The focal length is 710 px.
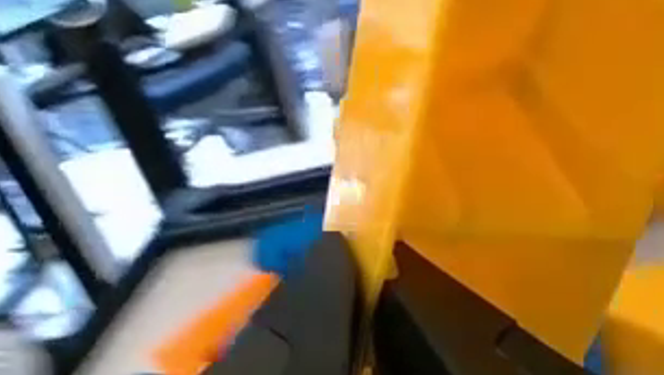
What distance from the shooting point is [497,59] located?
82 mm

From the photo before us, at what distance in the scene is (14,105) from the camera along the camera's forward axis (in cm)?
199.0

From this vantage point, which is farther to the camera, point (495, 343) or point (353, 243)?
point (353, 243)

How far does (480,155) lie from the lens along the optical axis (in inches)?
3.49

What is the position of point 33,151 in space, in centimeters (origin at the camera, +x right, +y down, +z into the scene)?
(-88.6, -10.6, 202.4)

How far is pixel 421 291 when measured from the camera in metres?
0.09

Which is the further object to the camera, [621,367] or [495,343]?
[621,367]

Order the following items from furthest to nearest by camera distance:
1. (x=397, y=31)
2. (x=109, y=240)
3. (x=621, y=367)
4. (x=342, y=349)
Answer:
(x=109, y=240), (x=621, y=367), (x=397, y=31), (x=342, y=349)

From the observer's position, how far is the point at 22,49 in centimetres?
357.7

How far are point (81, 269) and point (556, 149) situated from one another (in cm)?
224.6

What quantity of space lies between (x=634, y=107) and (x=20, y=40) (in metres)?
3.94

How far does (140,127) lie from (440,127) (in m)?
1.88

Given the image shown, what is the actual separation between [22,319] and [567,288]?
2843mm

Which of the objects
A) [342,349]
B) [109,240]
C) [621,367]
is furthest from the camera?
[109,240]

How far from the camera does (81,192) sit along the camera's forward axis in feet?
7.06

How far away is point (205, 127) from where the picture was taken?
339.1 centimetres

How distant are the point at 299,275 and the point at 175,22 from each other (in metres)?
2.24

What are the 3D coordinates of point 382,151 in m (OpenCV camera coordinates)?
(0.007, -0.005, 0.097)

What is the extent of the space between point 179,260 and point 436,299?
547mm

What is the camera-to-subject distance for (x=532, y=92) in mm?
85

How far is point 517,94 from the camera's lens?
85mm

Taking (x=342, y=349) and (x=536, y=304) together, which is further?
(x=536, y=304)

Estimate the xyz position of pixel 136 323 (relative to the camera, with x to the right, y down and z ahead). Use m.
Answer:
(-0.153, 0.105, 0.542)
